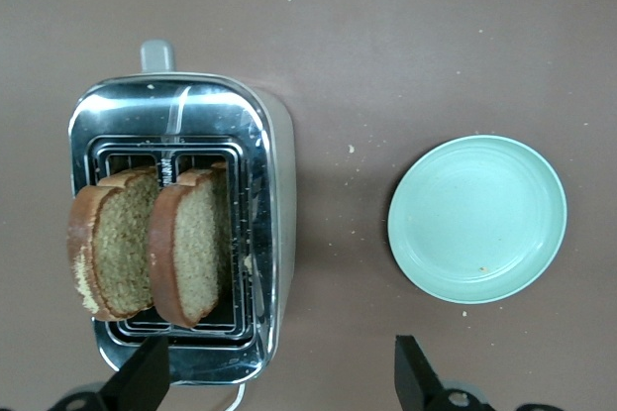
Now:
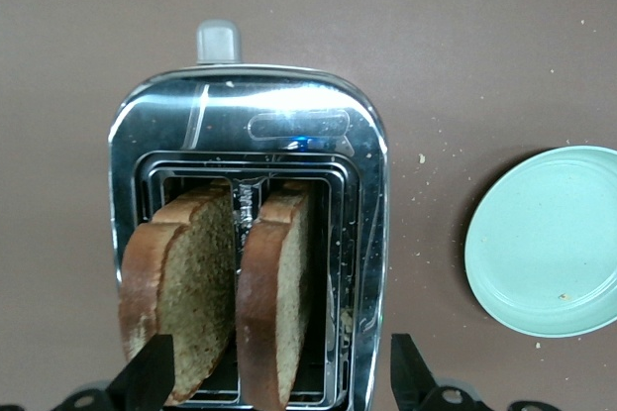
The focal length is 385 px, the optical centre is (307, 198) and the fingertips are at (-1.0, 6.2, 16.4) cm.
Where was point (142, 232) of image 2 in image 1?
[85, 190]
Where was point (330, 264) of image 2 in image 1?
[230, 220]
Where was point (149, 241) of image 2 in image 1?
[89, 196]
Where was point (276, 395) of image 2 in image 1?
[179, 307]
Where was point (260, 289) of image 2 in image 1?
[162, 228]
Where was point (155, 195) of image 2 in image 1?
[103, 168]
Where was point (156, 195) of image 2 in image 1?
[103, 168]
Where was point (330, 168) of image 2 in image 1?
[225, 147]
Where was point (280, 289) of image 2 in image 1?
[180, 230]
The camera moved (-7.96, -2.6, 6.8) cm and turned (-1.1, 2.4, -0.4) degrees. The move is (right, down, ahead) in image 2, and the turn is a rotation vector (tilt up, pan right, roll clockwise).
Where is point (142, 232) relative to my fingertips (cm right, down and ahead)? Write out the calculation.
Same point in image 1: (85, 190)
Lens distortion: small
Corrected for the turn = (85, 190) rotated by (1.1, -2.4, 0.4) degrees = (63, 181)
Parallax in x = 63 − 142 = -79 px
Pixels from centre = 63 − 307 = -244 px
Depth = (focal length × move right − pixels from centre × move ahead) / parallax = (385 × (-7.96) − (-244) × 6.8) / (-79) = (-3064.6 − (-1659.2)) / (-79) = -1405.4 / (-79) = 17.8 cm
Right of the camera = (x − centre x) × depth / focal length = (142 − 307) × 17.8 / 385 = -7.6 cm
Down from the camera = (y − centre y) × depth / focal length = (232 − 198) × 17.8 / 385 = 1.6 cm
From the fingertips = (right, down, depth) − fingertips = (-7.6, 1.6, 17.8) − (-1.0, 6.2, 16.4) = (-6.6, -4.6, 1.4) cm
Between the fingers? no
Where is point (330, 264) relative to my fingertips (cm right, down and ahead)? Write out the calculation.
Same point in image 1: (230, 220)
Lens distortion: small
Corrected for the turn = (230, 220) rotated by (1.1, -2.4, 0.4) degrees = (213, 212)
Parallax in x = 213 − 330 = -117 px
Pixels from centre = 213 − 307 = -94 px
Depth = (focal length × move right − pixels from centre × move ahead) / parallax = (385 × (-7.96) − (-94) × 6.8) / (-117) = (-3064.6 − (-639.2)) / (-117) = -2425.4 / (-117) = 20.7 cm
Right of the camera = (x − centre x) × depth / focal length = (330 − 307) × 20.7 / 385 = 1.2 cm
Down from the camera = (y − centre y) × depth / focal length = (264 − 198) × 20.7 / 385 = 3.5 cm
From the fingertips = (right, down, depth) − fingertips = (1.2, 3.5, 20.7) − (-1.0, 6.2, 16.4) = (2.2, -2.7, 4.3) cm
Between the fingers? no
